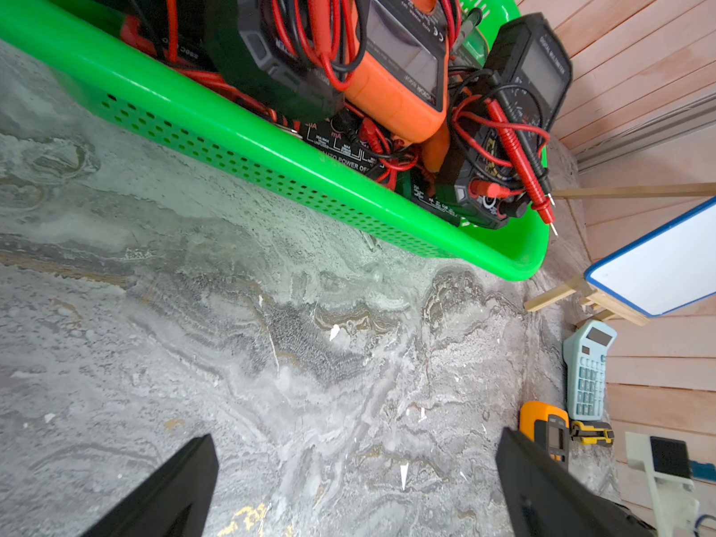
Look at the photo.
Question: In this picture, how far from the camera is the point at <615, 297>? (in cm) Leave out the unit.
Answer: 40.4

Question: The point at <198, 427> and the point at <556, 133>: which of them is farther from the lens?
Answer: point at <556, 133>

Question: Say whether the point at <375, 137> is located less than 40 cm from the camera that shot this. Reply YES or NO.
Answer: YES

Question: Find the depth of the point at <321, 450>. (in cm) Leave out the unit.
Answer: 21.0

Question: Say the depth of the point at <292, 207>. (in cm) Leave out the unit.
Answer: 22.7

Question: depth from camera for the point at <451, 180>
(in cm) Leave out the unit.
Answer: 19.8

